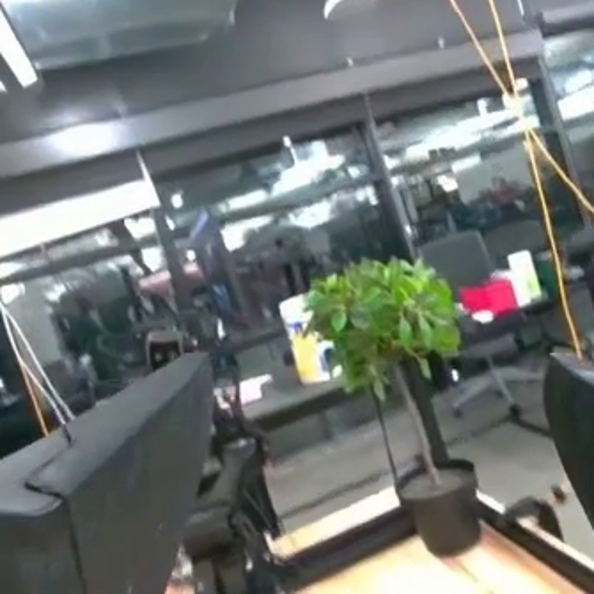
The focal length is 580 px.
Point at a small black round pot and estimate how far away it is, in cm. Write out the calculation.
Position in the image: (438, 504)
Endpoints: (414, 518), (475, 500)
Size in pixels = sqrt((475 - 414)**2 + (518 - 500)**2) = 64 px
Real size ~ 8.8 cm
Distance from the camera = focal length * real size / size in pixels = 580 * 8.8 / 64 = 79.8 cm
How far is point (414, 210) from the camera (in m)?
4.039
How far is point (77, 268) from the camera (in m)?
3.489
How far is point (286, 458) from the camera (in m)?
4.032
